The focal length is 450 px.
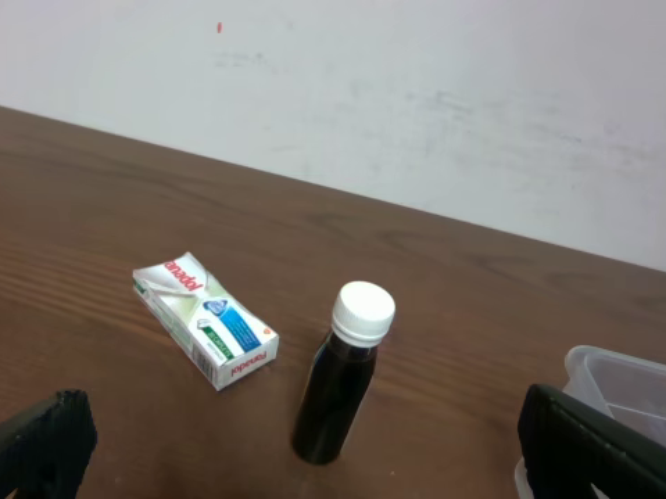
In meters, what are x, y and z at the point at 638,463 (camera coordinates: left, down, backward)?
(-0.043, 0.030, -0.067)

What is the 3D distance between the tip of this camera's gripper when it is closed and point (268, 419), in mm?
207

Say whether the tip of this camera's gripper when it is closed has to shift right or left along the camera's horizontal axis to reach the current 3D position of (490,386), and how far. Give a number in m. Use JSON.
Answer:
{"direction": "right", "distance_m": 0.132}

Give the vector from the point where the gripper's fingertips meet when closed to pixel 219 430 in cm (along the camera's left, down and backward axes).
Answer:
(6.0, 7.6, -17.4)

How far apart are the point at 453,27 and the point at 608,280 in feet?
1.169

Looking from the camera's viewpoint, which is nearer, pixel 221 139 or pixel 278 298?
pixel 278 298

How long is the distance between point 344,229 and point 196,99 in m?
0.260

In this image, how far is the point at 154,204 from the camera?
1.560 feet

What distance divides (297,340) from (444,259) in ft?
0.772

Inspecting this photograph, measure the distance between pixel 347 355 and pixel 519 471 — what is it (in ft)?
0.529

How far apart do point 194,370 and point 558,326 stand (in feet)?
1.159

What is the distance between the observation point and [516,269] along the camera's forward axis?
21.37 inches

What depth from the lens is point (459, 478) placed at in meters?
0.285

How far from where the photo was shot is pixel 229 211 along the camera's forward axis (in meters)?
0.498

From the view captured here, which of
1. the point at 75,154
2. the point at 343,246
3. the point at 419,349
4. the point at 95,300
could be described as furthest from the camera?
the point at 75,154

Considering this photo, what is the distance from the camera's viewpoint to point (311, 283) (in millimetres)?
420

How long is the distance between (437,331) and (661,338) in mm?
258

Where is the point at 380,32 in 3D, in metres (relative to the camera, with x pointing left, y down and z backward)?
(-0.053, -0.247, -0.516)

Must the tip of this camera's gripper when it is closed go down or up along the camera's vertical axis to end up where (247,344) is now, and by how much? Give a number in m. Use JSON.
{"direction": "down", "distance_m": 0.028}

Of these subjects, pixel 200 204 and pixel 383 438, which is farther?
pixel 200 204

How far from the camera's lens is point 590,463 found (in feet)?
0.251

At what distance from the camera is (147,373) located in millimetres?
289

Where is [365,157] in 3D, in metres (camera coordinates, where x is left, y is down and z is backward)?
(-0.041, -0.120, -0.590)

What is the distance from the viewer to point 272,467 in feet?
0.844

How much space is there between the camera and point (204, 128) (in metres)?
0.588

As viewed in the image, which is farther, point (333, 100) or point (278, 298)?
point (333, 100)

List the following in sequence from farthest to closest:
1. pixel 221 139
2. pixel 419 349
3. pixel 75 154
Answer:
1. pixel 221 139
2. pixel 75 154
3. pixel 419 349
